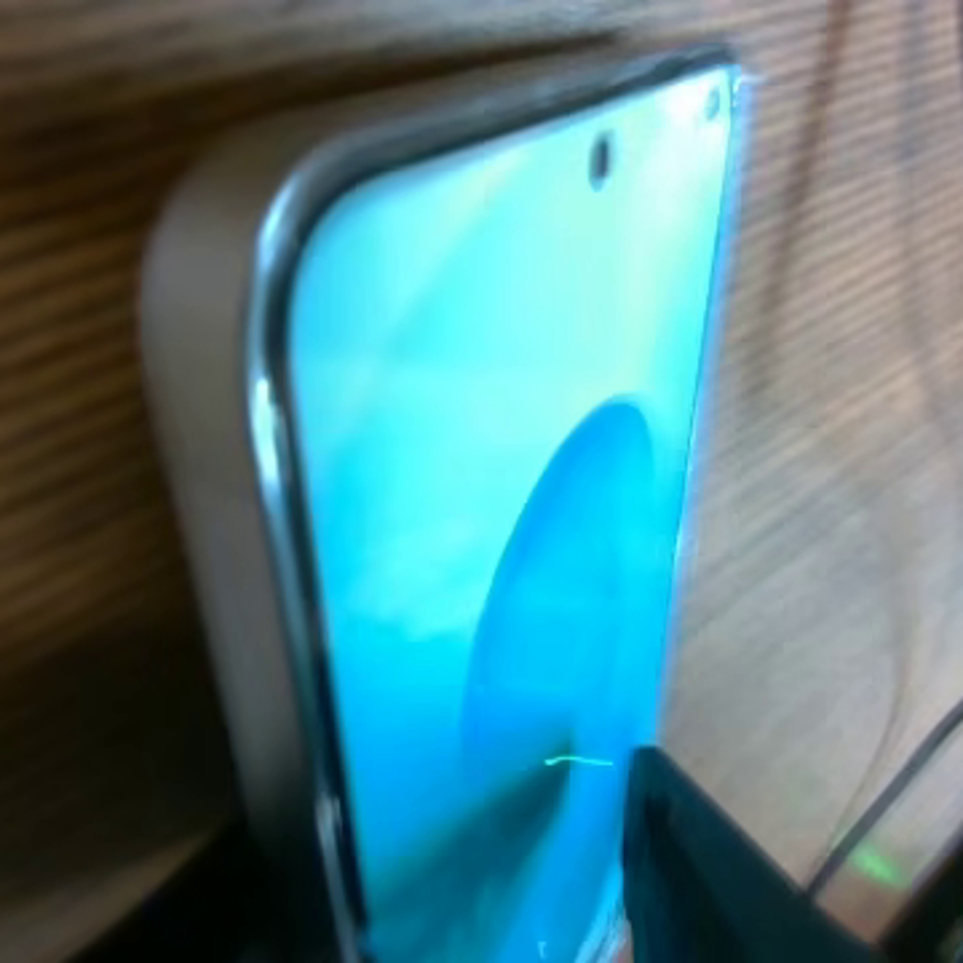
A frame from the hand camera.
Gripper-frame vertical error to the phone at (x=426, y=391)? Reply in plain English.
The up/down move of the end effector in its own frame that lines it up with the phone at (x=426, y=391) is 2.0 in up.
How far must the arm move sideways so the gripper is aligned with the phone at (x=426, y=391)? Reply in plain English.
Seen from the wrist camera, the phone at (x=426, y=391) is offset from the fingertips by 0.1 in to the left.
